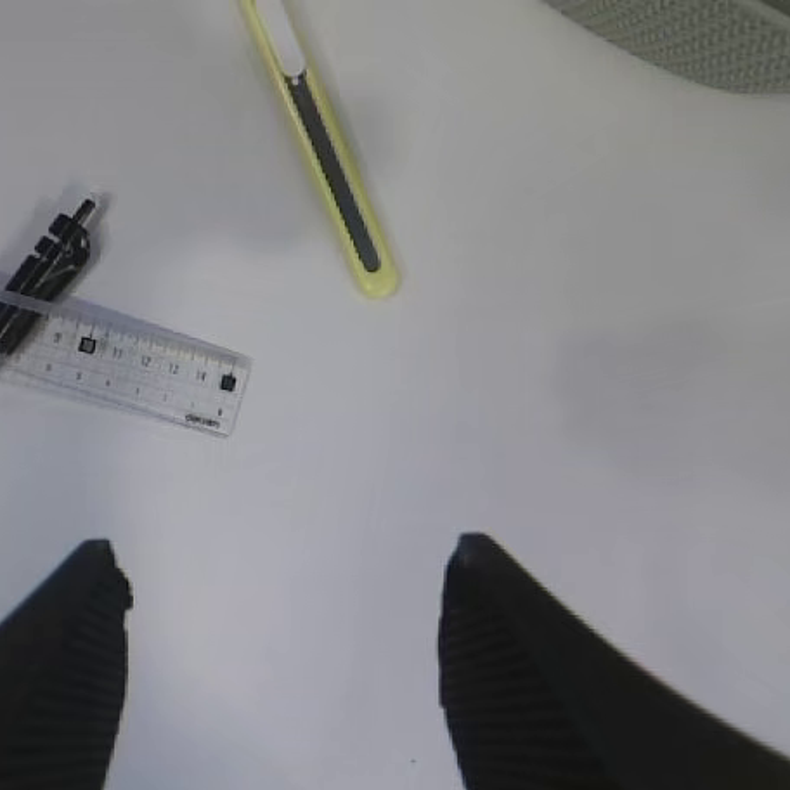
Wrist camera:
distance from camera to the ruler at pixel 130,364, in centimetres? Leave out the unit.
29.1
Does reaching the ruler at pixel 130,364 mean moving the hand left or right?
left
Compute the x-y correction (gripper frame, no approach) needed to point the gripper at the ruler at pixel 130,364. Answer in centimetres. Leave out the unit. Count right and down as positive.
[-4.8, 4.1]
